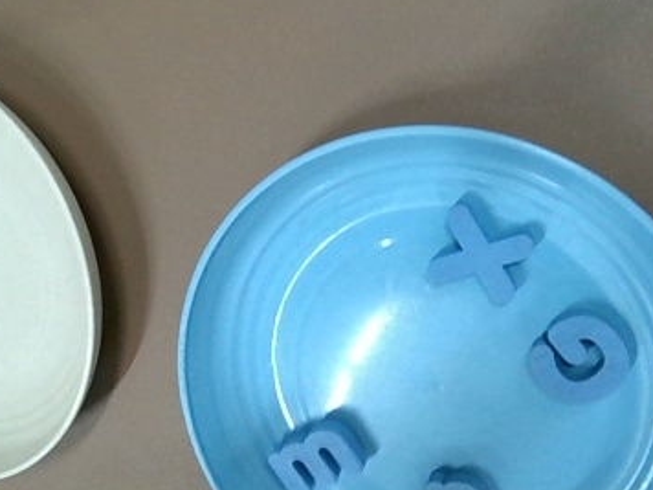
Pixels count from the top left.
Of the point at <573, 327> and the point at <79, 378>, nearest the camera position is the point at <573, 327>.
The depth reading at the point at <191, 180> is 29cm.
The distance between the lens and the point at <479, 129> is 24cm.
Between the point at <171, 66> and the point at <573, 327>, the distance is 18cm.
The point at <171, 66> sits 28cm from the camera.
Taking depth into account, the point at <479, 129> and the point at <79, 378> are 20cm apart.
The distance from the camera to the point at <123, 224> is 30cm.
